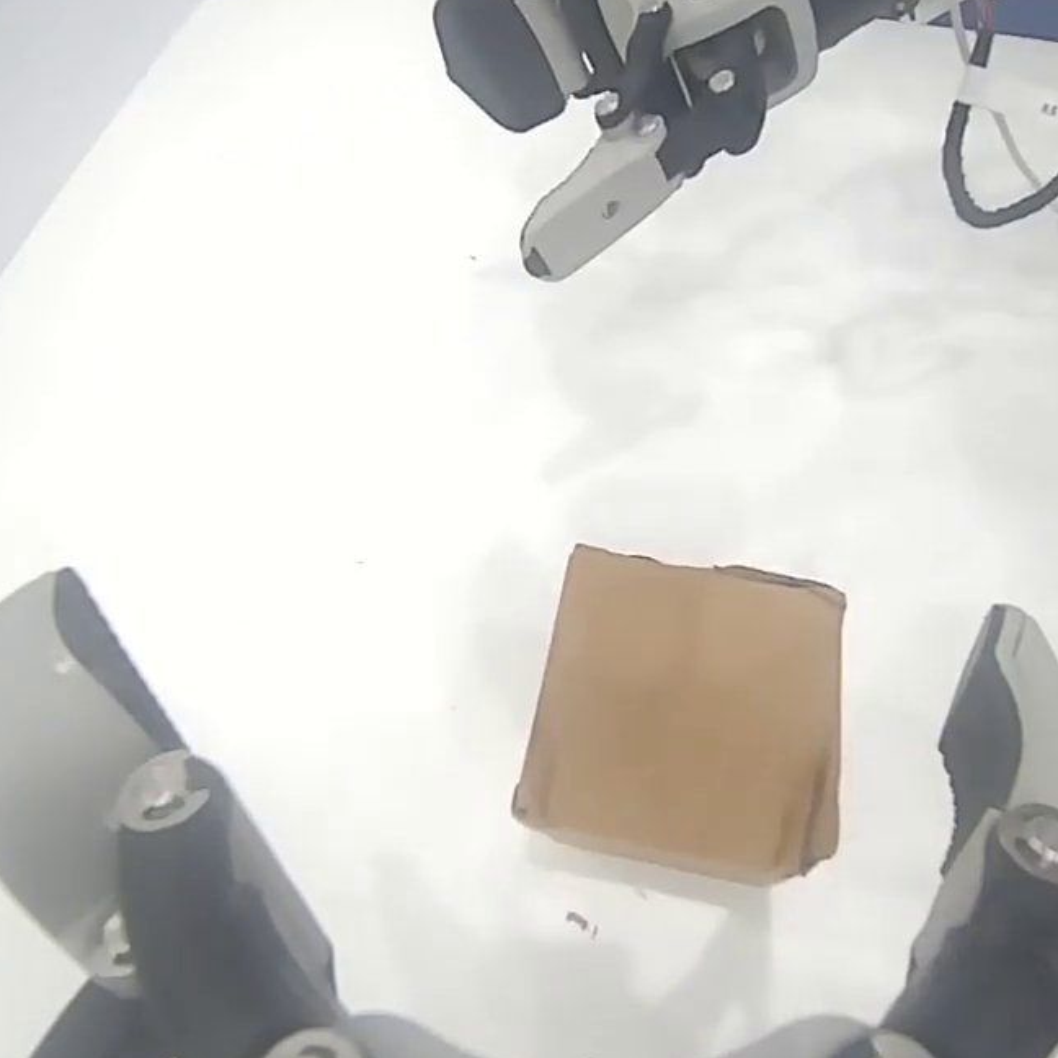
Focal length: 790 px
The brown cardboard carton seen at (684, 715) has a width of 0.081 m.
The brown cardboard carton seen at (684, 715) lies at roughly 0.210 m from the camera.
